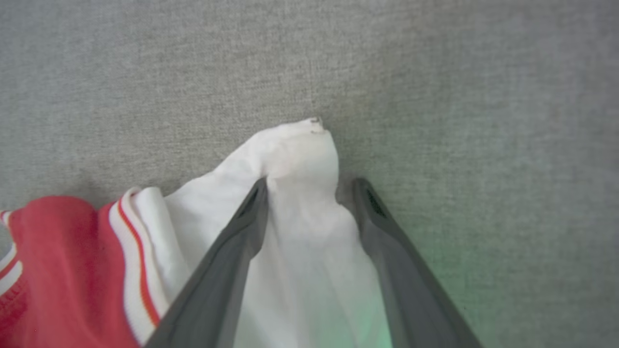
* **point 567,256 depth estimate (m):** 0.076
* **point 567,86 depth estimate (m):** 0.071
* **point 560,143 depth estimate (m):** 0.073
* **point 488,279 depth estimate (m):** 0.083
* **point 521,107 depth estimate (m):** 0.076
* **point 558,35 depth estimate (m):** 0.070
